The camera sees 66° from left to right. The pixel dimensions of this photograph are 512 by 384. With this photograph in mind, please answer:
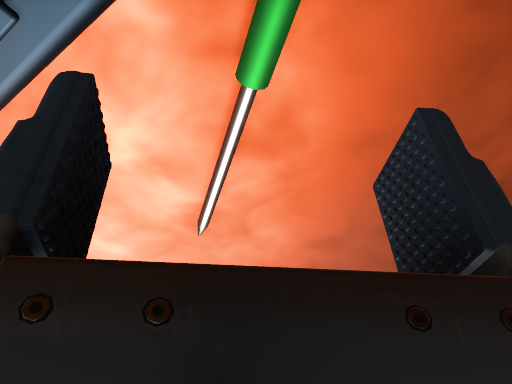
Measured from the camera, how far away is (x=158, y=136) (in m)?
0.267

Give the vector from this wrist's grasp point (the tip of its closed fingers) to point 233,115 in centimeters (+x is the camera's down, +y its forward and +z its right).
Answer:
(-2.9, 11.1, -1.3)

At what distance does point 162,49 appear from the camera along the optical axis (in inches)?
8.61

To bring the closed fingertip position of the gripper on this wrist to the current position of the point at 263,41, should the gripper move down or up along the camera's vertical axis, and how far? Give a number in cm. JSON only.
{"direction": "up", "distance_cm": 5.7}

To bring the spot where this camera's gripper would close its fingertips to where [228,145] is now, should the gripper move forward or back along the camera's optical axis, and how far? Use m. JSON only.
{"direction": "forward", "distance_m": 0.128}

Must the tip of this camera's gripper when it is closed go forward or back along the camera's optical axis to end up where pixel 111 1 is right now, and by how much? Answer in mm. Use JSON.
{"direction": "forward", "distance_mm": 29}

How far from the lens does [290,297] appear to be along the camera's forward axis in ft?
0.217

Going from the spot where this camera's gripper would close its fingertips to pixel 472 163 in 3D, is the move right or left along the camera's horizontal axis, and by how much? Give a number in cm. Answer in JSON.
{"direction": "right", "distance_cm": 5.9}

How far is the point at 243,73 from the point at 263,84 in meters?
0.013

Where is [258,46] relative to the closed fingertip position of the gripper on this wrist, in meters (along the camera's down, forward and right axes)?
(-0.055, 0.068, 0.002)

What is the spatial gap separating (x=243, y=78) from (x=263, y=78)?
0.011 m

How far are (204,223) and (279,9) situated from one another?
0.189m

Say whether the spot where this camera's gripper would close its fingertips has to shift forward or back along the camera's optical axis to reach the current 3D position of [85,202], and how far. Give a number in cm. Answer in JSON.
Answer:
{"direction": "back", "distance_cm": 2.3}

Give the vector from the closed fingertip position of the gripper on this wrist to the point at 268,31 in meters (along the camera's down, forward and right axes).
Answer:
(-0.060, 0.061, 0.006)

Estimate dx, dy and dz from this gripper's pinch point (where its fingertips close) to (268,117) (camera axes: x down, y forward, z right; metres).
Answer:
(-0.031, 0.127, 0.008)

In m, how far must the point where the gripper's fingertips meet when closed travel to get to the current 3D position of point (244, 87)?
0.103

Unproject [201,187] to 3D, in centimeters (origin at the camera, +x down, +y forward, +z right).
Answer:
(-0.4, 30.8, -4.2)

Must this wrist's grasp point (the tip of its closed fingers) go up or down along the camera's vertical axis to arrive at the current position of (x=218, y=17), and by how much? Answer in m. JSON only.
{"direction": "up", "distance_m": 0.073}

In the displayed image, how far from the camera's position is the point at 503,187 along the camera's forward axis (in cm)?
32.0

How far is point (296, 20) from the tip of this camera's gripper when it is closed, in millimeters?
109
